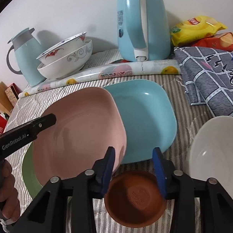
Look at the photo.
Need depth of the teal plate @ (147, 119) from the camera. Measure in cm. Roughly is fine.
19 centimeters from the camera.
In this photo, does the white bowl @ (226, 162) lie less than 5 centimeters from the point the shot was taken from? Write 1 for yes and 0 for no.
0
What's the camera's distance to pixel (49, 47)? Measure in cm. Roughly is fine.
Maybe 39 centimeters.
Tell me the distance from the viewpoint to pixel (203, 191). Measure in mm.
51 millimeters, roughly.
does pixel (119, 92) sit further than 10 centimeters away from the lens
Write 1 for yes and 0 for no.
1
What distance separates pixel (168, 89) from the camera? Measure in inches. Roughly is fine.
Around 9 inches.
